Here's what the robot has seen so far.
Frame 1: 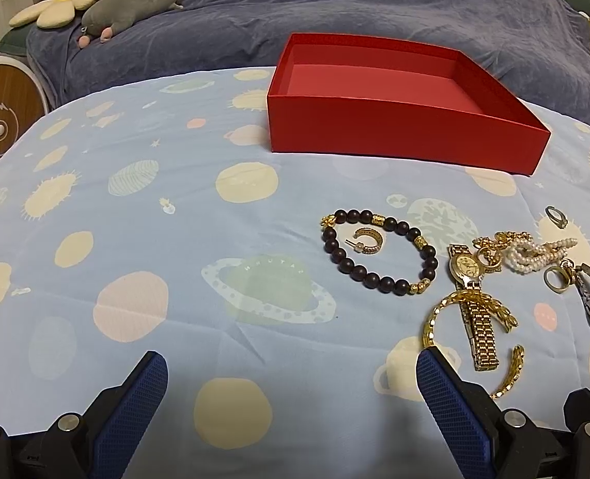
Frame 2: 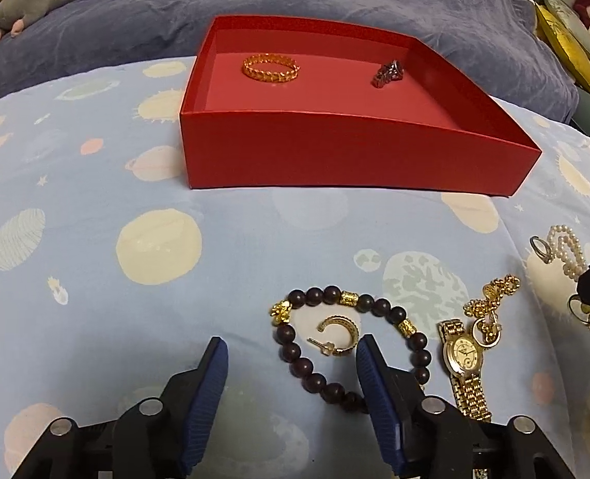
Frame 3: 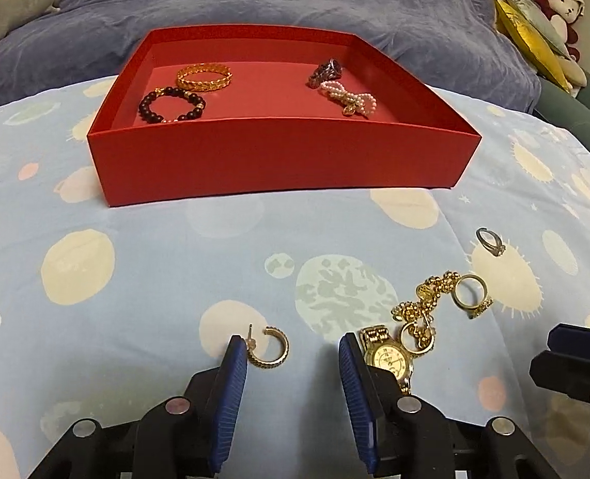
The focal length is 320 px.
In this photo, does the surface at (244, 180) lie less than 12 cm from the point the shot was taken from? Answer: nope
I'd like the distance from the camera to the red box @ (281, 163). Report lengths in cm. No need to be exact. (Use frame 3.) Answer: I'd say 17 cm.
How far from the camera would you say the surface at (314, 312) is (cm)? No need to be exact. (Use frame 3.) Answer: 14 cm, roughly.
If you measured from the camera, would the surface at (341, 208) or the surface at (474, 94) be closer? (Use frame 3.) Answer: Should be the surface at (341, 208).
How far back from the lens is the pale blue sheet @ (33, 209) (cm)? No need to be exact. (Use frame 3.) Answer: Roughly 15 cm from the viewpoint.
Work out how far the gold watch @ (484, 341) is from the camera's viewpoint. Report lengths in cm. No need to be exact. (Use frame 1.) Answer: 14 cm or so.
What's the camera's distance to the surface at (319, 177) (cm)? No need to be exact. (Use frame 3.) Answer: 19 cm, roughly.
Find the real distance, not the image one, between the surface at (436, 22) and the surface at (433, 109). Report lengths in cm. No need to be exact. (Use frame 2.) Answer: It's about 75 cm.
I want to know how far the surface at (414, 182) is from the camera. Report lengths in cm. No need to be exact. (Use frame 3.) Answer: 21 cm, roughly.
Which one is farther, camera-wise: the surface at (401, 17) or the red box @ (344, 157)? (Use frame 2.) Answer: The surface at (401, 17) is deeper.
